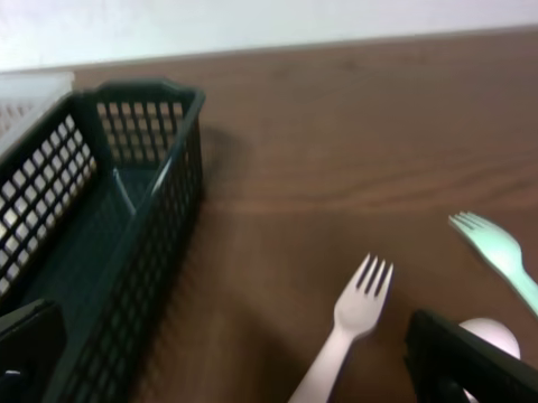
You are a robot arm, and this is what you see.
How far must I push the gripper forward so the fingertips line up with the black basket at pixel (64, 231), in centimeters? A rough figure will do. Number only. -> 20
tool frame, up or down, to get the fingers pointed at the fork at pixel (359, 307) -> down
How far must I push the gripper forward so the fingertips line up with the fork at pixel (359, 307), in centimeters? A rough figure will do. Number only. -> 11
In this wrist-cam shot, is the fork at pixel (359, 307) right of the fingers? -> Yes.
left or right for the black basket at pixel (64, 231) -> left
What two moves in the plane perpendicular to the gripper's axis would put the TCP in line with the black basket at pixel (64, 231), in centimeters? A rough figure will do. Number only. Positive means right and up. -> [-14, -8]
